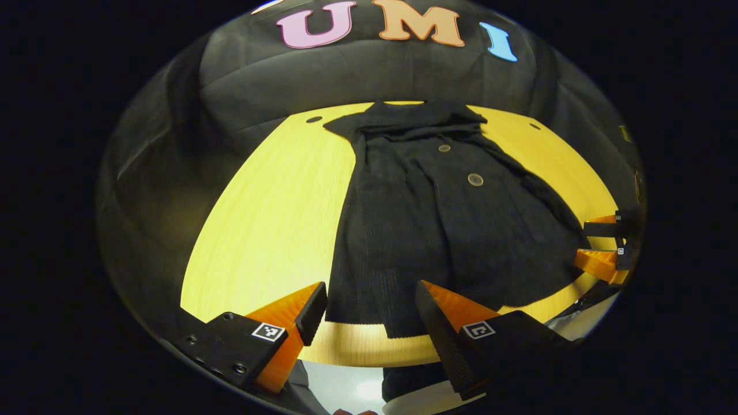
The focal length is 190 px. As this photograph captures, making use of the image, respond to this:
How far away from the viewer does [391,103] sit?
567 millimetres

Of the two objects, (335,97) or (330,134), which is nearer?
(330,134)

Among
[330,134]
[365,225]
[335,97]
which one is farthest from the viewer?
[335,97]

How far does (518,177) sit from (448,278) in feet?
0.683

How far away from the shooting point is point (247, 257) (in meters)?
0.184

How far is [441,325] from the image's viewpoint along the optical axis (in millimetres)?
78

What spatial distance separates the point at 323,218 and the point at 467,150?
26.3 centimetres

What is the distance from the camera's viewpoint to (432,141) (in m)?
0.293

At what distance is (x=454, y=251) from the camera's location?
15.3 cm

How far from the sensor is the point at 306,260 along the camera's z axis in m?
0.180

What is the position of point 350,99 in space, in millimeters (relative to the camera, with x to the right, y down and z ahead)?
(-68, -476, 578)

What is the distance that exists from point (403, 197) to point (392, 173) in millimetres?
53

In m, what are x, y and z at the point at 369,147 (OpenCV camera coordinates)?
(0.002, -0.120, 0.298)

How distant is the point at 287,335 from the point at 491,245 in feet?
0.606

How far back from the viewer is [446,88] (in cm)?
53.4

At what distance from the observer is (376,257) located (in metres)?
0.168

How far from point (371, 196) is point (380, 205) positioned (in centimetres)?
2.0

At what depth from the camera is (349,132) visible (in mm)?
345

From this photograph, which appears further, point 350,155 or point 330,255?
point 350,155

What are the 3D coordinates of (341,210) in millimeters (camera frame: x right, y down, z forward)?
(-34, 1, 225)

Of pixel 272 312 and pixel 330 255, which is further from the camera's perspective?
pixel 330 255

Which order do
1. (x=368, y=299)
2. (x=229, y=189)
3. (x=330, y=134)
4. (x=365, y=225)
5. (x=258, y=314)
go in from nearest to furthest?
1. (x=258, y=314)
2. (x=368, y=299)
3. (x=365, y=225)
4. (x=229, y=189)
5. (x=330, y=134)

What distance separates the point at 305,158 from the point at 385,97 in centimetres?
50.1
